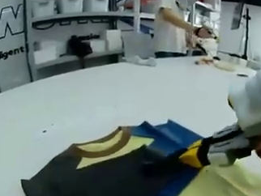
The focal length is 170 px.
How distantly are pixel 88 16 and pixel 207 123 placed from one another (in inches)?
101.39

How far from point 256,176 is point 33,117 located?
59.0 centimetres

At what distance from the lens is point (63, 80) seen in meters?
0.830

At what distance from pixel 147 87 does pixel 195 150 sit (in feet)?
1.541

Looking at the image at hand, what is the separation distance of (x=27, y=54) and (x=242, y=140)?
2629 millimetres

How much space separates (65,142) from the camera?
34.7 cm

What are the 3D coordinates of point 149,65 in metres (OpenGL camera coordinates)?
(0.122, 0.216, -1.105)

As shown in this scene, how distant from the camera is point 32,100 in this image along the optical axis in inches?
23.66

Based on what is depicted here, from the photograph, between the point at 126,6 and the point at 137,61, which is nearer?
the point at 137,61

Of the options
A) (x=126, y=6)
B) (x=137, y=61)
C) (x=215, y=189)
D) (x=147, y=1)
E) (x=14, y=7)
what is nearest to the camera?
(x=215, y=189)

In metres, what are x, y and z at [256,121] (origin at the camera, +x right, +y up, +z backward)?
(0.146, -0.020, -0.159)

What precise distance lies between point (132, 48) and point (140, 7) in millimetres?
1150

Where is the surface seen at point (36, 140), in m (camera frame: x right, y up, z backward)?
(-0.225, -0.092, -0.355)

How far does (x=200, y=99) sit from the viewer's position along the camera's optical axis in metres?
0.584

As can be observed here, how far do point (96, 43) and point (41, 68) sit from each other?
2.688ft

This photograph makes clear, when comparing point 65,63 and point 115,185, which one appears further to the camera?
point 65,63

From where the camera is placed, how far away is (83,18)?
2.534 m

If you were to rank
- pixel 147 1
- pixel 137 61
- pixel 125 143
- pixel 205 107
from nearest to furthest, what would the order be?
pixel 125 143 < pixel 205 107 < pixel 137 61 < pixel 147 1

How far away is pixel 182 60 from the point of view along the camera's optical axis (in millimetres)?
1395

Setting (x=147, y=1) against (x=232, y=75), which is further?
(x=147, y=1)

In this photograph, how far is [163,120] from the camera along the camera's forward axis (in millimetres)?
434

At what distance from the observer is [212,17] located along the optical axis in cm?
401.8

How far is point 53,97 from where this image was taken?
0.607 metres
